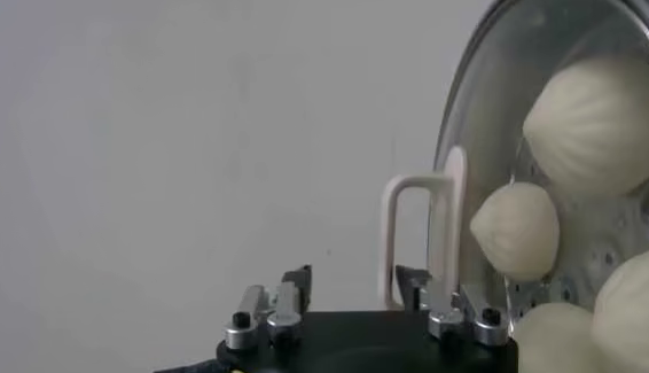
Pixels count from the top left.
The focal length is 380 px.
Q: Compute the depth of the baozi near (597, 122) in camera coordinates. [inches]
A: Roughly 7.4 in from the viewpoint.
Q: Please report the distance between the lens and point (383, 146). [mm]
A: Estimated at 524 mm.
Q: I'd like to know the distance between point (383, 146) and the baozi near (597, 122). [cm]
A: Somewhere around 34.1 cm.
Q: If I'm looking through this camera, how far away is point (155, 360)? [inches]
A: 22.3 in, roughly.
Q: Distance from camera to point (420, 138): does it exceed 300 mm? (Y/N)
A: Y
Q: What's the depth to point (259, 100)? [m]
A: The camera is 0.528 m from point (259, 100).
